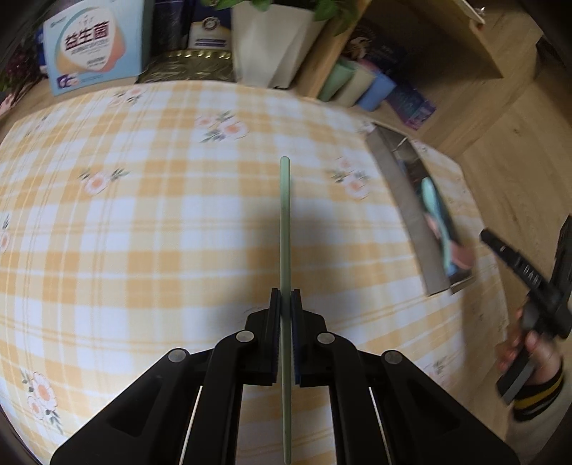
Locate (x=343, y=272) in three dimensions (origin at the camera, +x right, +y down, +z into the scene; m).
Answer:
(0.059, 0.034, 0.212)

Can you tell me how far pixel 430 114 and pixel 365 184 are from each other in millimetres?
483

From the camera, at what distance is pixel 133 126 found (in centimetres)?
20.5

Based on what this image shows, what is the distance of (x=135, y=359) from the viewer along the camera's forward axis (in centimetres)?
12.1

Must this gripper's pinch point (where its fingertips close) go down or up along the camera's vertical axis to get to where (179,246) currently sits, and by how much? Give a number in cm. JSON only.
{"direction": "up", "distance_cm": 2.7}

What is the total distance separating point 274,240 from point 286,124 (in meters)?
0.18

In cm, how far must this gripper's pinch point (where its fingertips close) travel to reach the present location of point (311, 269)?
7.6

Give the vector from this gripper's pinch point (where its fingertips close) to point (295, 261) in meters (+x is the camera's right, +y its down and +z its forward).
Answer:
(0.010, -0.013, 0.070)

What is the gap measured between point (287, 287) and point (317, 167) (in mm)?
190

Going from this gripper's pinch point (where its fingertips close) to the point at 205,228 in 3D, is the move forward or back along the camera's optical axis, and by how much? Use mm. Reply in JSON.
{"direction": "forward", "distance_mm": 55}

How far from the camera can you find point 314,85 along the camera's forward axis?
0.33 m

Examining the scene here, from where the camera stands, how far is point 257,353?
0.07 meters

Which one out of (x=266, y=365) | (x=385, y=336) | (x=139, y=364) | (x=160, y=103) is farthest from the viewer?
(x=160, y=103)

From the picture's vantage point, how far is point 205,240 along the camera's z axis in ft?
0.59

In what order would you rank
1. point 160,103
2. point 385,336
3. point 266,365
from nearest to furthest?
1. point 266,365
2. point 385,336
3. point 160,103

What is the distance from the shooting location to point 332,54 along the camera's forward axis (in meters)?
0.27

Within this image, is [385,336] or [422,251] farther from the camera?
[422,251]

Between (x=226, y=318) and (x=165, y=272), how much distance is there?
0.06 meters

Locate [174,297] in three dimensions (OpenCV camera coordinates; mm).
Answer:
(-86, 47, 153)

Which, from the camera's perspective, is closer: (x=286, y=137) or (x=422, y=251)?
(x=422, y=251)

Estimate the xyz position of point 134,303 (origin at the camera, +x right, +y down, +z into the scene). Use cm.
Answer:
(-11.9, 5.2, 13.9)

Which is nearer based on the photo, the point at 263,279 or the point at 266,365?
the point at 266,365

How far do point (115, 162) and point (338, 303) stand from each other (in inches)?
10.91

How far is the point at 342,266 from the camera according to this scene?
21.5 cm

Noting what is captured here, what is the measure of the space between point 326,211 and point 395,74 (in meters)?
0.66

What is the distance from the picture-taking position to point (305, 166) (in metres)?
0.26

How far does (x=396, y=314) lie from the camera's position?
21.2 centimetres
